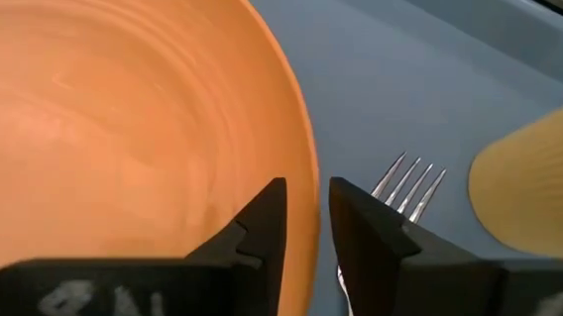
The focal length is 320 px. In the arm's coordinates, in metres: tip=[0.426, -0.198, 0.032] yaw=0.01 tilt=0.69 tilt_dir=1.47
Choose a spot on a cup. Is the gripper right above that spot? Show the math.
Cup: pixel (545, 187)
Going straight down, the gripper lands at: (311, 197)
Gap right in the image ≈ 0.091 m
Gap up in the image ≈ 0.005 m
Image right, in the arm's axes = (cos(yaw), sin(yaw)) = (cos(0.01), sin(0.01)) = (1.000, 0.010)
Image up, in the arm's axes = (-sin(yaw), cos(yaw)) = (-0.010, 1.000)
Move = gap right × image right + gap up × image up = 0.091 × (1.000, 0.010) + 0.005 × (-0.010, 1.000) = (0.091, 0.006) m
Goal = tip + move = (0.426, -0.198) + (0.091, 0.006) = (0.517, -0.192) m
Length of the move = √(0.091² + 0.006²) = 0.091 m
Lined up (within 0.02 m)? 0.091 ≥ 0.02, so no
